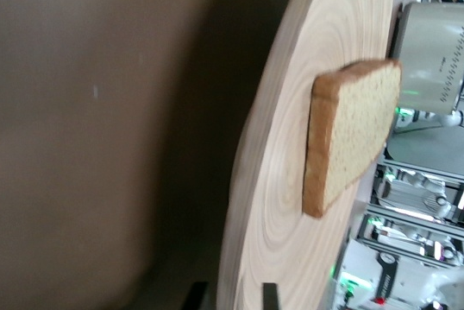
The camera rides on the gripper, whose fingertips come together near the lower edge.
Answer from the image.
How far in the gripper's pointing direction does the ringed plate at <271, 206> lie beyond the fingertips? (in centimeters) Answer in a sentence.

In the gripper's forward direction, the gap from the tips to the ringed plate at <271, 206> measures 3.3 cm.

In this wrist-cam shot, is the ringed plate at <271, 206> on the left or the right side of the fingers? Answer in a sentence.

The ringed plate at <271, 206> lies to the gripper's right.

Is it an upward or downward move in the gripper's image to point at the ringed plate at <271, 206>? Answer in a sentence.

For the fingers to point right at the ringed plate at <271, 206>, the wrist-cam view says move up.

